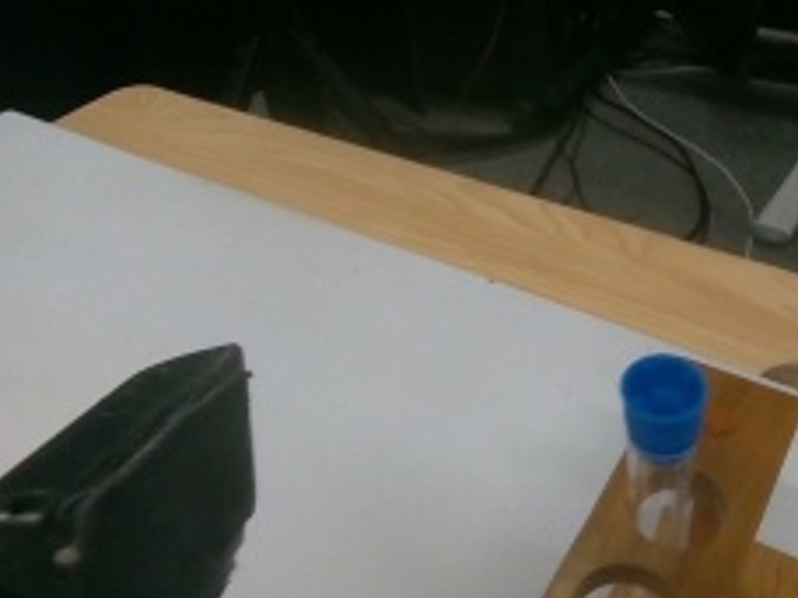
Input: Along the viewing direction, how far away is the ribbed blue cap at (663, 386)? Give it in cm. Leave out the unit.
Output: 14.7
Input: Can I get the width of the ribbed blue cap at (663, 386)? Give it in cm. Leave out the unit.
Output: 1.5
